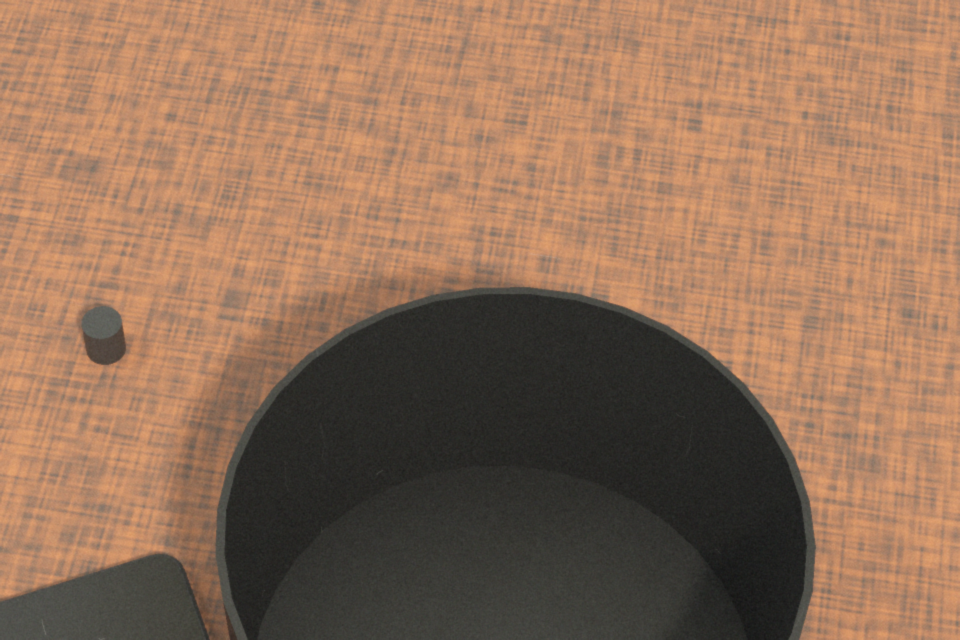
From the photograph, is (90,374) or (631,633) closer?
(631,633)

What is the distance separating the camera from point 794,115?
3.437ft

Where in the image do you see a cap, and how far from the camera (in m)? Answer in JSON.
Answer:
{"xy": [103, 335], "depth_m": 0.945}

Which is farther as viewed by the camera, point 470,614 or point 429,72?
point 429,72

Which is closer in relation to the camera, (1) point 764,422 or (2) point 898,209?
(1) point 764,422

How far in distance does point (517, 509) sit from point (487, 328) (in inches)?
3.71

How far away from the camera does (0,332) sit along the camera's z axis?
96.7 centimetres

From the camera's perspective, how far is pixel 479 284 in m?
0.99

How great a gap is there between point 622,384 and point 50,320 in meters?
0.25

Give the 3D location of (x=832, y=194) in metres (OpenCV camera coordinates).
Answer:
(0.153, -0.054, 1.022)

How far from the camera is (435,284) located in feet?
3.24

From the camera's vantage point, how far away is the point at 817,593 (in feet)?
2.98

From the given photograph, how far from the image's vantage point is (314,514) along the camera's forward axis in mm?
897

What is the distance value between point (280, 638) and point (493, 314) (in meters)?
0.15

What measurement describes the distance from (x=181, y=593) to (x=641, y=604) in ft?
0.57

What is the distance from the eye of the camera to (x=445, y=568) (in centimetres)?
90.4

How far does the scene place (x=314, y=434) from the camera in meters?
0.86

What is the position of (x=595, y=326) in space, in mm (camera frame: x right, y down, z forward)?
(42, 2, 851)
